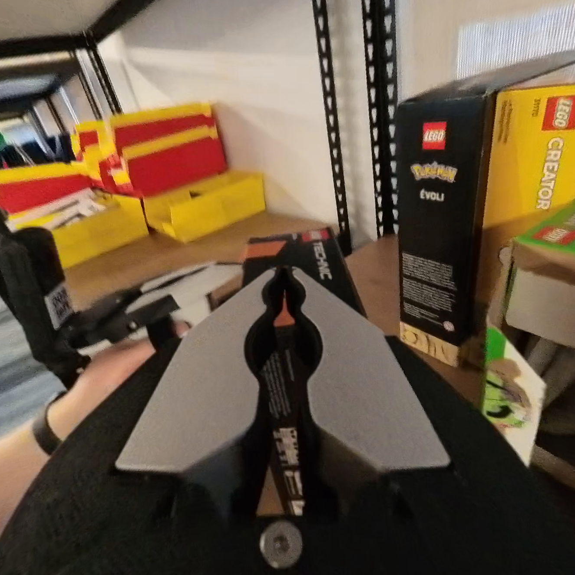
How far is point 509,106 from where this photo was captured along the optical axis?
0.25 metres

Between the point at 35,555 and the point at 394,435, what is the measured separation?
0.06 metres

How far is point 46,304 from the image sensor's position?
277 millimetres

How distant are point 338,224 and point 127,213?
0.58 meters

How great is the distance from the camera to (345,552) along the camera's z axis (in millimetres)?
48

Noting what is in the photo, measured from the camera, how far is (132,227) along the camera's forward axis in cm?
100.1

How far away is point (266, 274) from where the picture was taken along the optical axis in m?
0.12

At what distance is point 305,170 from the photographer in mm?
854

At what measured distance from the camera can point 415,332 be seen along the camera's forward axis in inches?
15.91

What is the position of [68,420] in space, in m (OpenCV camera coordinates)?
(-0.190, 0.116, 0.298)

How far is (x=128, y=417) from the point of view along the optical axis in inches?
2.85

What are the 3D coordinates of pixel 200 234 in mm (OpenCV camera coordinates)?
(-232, -136, 933)

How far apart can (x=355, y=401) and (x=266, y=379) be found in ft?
0.36

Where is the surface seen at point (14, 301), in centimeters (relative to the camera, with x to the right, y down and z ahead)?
(-21.3, 1.2, 27.2)

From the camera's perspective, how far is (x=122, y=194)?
1.09 meters
